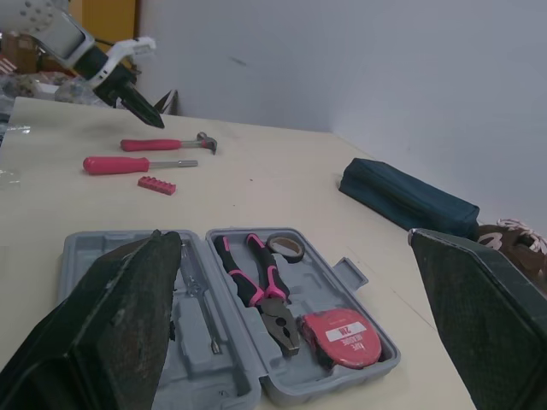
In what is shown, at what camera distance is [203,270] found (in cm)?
31.1

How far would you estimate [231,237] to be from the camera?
37.8 centimetres

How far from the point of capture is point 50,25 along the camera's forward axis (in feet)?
1.40

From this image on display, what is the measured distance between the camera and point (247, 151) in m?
0.69

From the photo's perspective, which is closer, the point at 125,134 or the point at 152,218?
the point at 152,218

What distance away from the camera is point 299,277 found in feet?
1.17

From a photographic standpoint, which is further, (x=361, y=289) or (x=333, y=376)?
(x=361, y=289)

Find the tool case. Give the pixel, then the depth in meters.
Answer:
(249, 375), 0.229 meters

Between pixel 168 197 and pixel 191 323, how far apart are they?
22.8cm

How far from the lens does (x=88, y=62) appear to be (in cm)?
46.7

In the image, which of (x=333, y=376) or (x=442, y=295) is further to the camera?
(x=333, y=376)

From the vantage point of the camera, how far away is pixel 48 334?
56 mm

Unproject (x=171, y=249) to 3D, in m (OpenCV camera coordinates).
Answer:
(-0.029, 0.012, 0.095)

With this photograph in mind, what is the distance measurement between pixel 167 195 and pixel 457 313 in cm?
42.3

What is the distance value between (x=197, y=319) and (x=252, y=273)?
0.09m

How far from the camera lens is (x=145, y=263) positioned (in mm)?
74

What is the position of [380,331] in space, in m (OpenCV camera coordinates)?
(0.095, 0.112, 0.302)

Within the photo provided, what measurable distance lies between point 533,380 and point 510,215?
739mm
